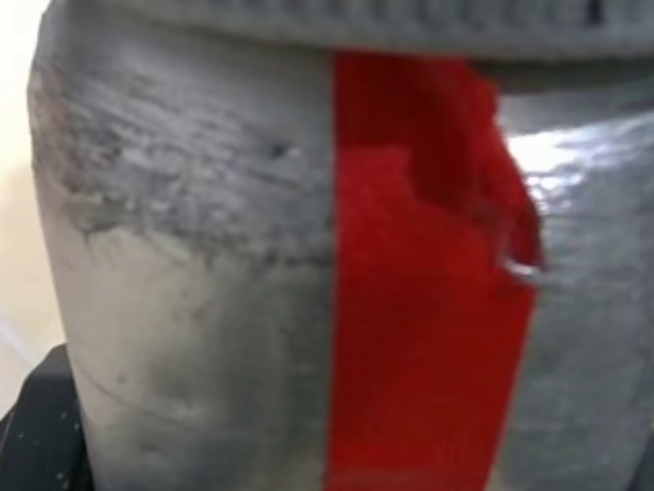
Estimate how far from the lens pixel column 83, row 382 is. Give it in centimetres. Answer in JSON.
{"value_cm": 5.8}
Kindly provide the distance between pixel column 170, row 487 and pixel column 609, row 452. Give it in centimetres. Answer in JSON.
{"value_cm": 3.1}
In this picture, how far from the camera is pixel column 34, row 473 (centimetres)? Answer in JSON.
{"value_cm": 6.3}
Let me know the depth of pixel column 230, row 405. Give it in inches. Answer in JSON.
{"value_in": 2.1}
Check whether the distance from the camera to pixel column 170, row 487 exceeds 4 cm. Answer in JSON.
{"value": true}
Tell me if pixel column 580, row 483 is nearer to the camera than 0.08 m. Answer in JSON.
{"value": true}
